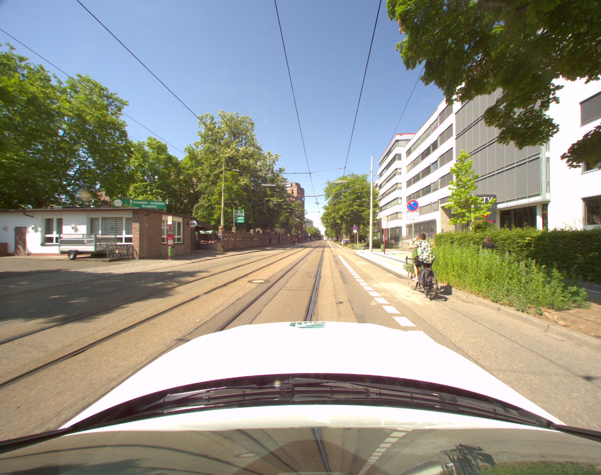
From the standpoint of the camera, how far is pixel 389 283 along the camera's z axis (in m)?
7.76

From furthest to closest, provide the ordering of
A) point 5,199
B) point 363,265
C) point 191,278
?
point 5,199 > point 363,265 > point 191,278

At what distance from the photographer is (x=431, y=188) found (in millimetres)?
35679

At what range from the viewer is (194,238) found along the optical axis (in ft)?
72.5

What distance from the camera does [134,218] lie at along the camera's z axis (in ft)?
49.5

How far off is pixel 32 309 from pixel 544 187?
26843 mm

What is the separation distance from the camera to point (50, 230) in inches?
639

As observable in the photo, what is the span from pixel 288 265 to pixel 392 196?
147 feet

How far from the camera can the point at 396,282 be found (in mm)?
7857

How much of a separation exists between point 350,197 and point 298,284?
2827 centimetres

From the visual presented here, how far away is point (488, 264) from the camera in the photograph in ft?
20.8

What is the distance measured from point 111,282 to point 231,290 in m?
4.77

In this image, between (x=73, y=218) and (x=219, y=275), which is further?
(x=73, y=218)

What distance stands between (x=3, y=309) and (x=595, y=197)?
27978mm

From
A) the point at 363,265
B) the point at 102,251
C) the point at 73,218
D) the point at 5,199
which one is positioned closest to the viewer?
the point at 363,265

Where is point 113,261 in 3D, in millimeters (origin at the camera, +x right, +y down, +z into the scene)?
(-11490, 1481, 13487)

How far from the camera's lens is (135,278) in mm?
8416

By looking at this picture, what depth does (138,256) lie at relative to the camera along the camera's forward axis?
15092 millimetres

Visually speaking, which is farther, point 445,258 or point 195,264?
point 195,264

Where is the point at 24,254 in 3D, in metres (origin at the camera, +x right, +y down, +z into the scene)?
(-19.96, 1.26, 16.03)

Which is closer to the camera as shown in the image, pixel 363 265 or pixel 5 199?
pixel 363 265

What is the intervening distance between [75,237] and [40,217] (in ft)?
16.7

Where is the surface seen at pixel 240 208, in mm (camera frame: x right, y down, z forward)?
(-8447, -3568, 29666)
